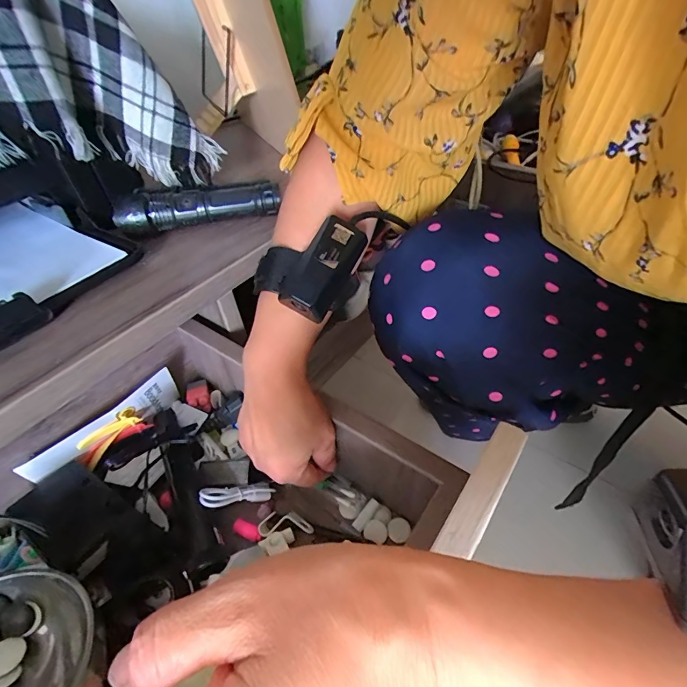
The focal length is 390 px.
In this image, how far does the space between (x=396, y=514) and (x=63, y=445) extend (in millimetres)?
313

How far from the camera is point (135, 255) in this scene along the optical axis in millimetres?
368

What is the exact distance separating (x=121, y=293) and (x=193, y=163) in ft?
0.61

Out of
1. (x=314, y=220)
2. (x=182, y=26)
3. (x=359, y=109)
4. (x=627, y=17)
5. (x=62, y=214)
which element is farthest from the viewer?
(x=182, y=26)

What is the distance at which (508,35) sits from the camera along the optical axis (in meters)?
0.21

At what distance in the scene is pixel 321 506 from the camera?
0.37 meters

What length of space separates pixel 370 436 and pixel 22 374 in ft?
0.85

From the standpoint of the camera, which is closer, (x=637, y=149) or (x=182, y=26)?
(x=637, y=149)

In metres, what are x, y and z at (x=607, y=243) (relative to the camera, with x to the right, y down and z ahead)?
(0.128, -0.048, 0.190)

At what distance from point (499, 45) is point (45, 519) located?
1.555 ft

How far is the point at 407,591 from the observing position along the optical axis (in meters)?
0.12

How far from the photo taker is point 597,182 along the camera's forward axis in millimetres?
176

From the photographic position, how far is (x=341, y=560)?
5.06 inches

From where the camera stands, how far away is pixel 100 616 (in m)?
0.29

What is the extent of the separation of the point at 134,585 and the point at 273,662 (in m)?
0.27

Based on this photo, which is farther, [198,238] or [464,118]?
[198,238]

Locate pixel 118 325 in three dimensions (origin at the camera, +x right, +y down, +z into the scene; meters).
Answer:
(-0.181, -0.014, 0.315)

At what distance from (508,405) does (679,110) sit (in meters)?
0.18

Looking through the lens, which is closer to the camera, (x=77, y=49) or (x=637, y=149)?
(x=637, y=149)

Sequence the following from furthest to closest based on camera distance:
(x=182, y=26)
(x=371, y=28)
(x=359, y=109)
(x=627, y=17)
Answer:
(x=182, y=26) > (x=359, y=109) > (x=371, y=28) > (x=627, y=17)

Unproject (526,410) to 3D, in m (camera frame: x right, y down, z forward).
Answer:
(0.126, 0.046, 0.271)

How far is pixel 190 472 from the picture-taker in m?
0.40

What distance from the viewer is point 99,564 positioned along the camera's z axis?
31.0cm
